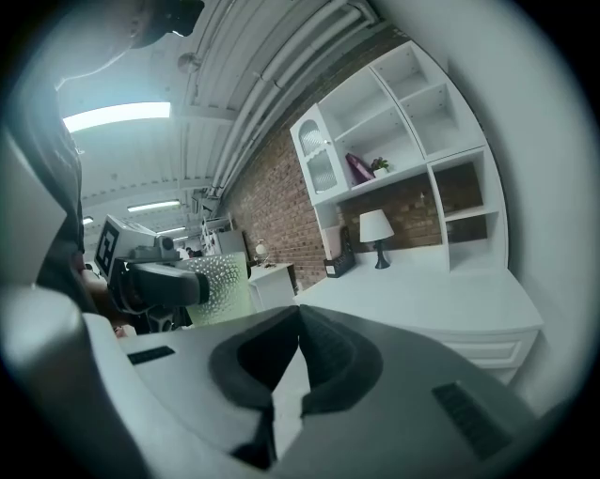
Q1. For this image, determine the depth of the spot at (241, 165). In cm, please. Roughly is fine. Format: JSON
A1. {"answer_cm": 228}

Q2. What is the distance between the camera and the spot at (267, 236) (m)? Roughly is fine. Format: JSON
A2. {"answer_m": 2.14}

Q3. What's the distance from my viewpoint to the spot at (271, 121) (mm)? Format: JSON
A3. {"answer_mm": 1454}

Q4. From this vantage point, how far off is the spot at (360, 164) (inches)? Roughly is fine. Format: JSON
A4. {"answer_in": 29}

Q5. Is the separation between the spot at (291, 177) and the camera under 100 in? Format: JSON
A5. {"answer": true}

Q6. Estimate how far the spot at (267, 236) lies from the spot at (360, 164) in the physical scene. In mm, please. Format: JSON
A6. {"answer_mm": 1684}

